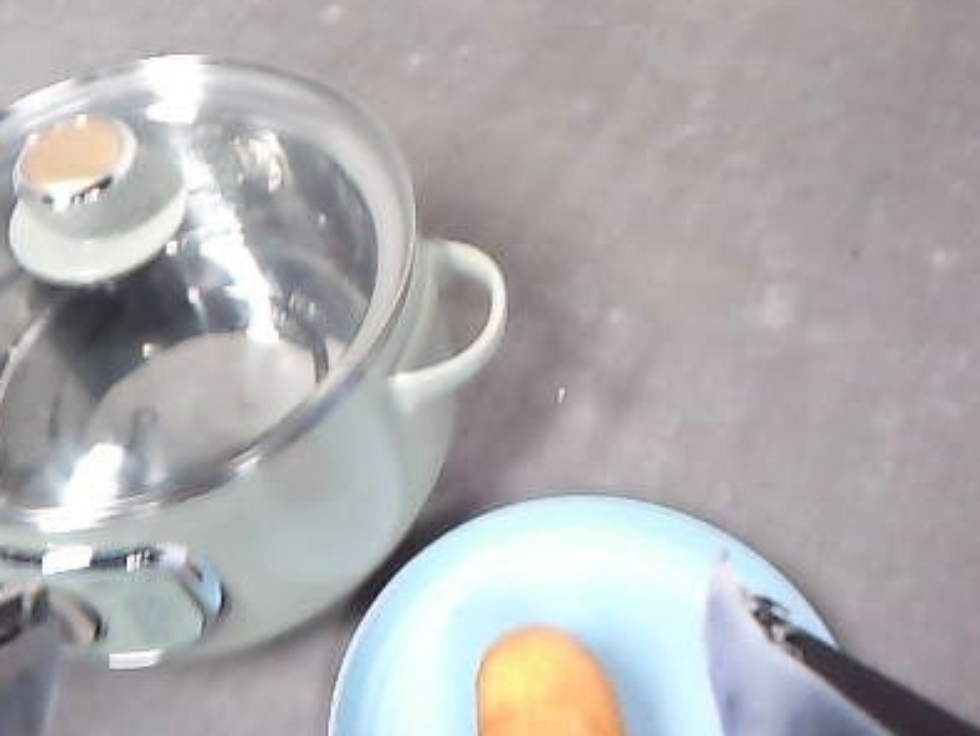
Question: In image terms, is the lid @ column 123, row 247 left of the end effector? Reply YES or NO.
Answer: YES

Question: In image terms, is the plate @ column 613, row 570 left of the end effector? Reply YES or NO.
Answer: NO

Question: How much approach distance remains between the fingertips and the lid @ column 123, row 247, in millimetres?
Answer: The lid @ column 123, row 247: 287 millimetres.

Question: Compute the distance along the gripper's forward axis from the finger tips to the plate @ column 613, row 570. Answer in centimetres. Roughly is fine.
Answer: Close to 30 centimetres.

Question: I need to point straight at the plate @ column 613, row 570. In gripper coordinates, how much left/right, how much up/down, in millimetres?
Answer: You'd move 96 millimetres to the right and 168 millimetres down.

